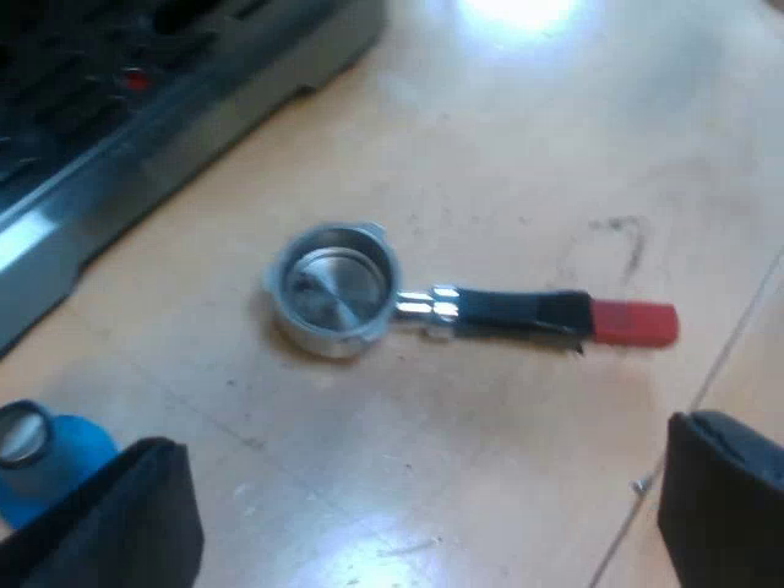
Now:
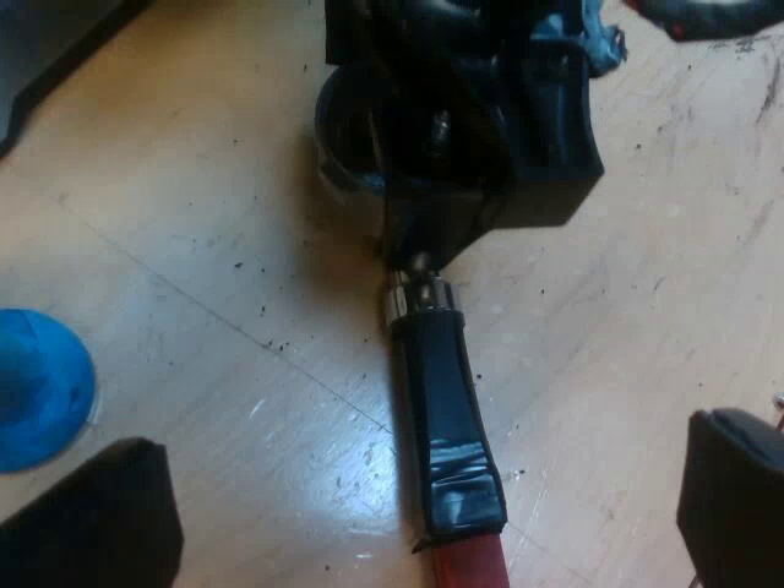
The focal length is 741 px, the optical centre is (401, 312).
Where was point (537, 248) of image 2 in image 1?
[455, 370]
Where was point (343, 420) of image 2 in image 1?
[305, 501]
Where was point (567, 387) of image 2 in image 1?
[476, 476]
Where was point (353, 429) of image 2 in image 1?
[312, 508]
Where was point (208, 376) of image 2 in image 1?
[205, 465]
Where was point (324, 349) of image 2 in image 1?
[292, 445]
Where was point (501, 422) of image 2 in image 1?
[425, 502]
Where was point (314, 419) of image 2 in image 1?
[282, 498]
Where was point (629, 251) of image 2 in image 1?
[524, 374]
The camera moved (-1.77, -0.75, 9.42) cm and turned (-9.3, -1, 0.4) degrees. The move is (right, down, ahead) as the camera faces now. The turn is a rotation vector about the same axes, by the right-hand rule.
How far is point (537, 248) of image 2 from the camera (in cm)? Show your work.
Match in image 1: (455, 370)
Lens distortion: small
Without the rotation = (455, 370) rotated by (9.3, 1, -0.4) degrees = (468, 249)
Shift in x = 468 - 537 = -69 px
Pixels from centre = 468 - 401 = 67 px
Depth = (focal length * move right - pixels from centre * move ahead) / shift = (741 * (-1.77) - 67 * 9.42) / (-69) = (-1311.57 - 631.14) / (-69) = -1942.71 / (-69) = 28.2 cm
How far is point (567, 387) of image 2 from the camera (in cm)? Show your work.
Match in image 1: (476, 476)
Lens distortion: small
Without the rotation = (476, 476) rotated by (9.3, 1, -0.4) degrees = (488, 353)
Shift in x = 488 - 567 = -79 px
Pixels from centre = 488 - 401 = 87 px
Depth = (focal length * move right - pixels from centre * move ahead) / shift = (741 * (-1.77) - 87 * 9.42) / (-79) = (-1311.57 - 819.54) / (-79) = -2131.11 / (-79) = 27.0 cm
